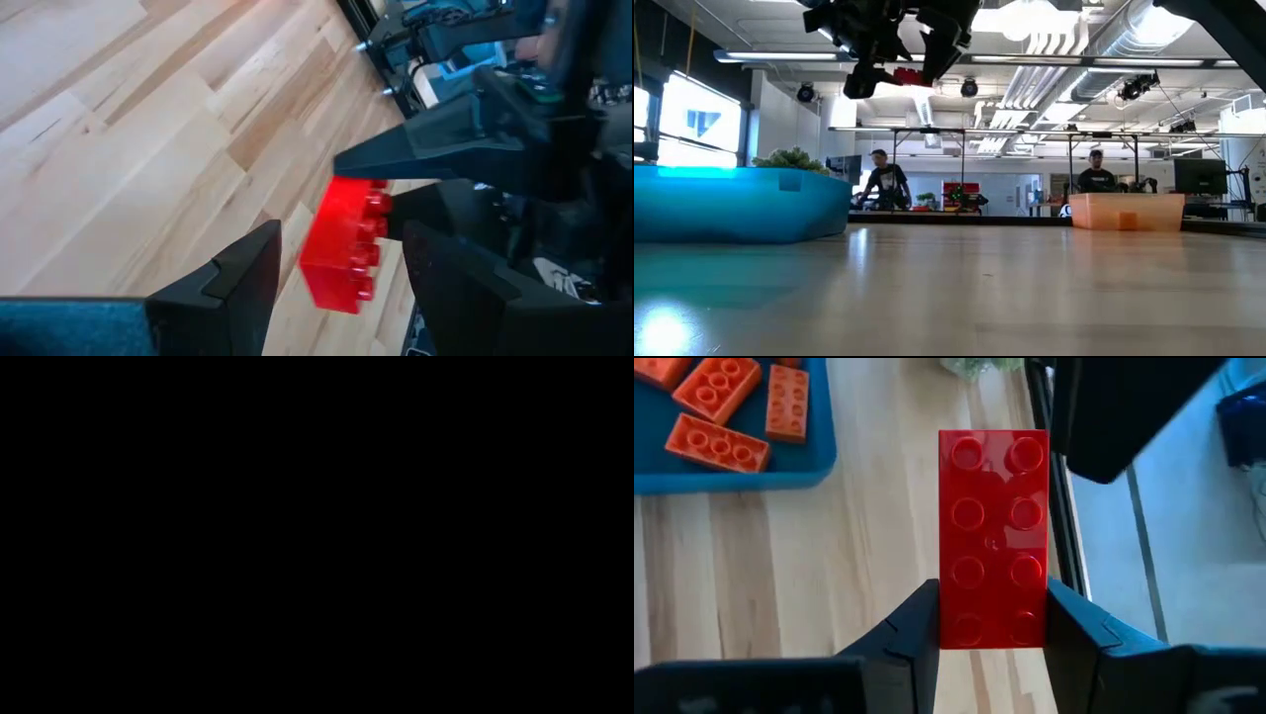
Q: Estimate how far from the lens the red brick at pixel [992, 538] is.
A) 0.09 m B) 0.06 m C) 0.15 m D) 0.04 m
A: A
Q: Next: pixel [781, 665] or pixel [1223, 424], which is closer to the camera?
A) pixel [1223, 424] B) pixel [781, 665]
A: B
Q: Distance of pixel [1036, 405] from the lens?
A) 0.08 m B) 0.43 m C) 0.15 m D) 0.25 m
A: B
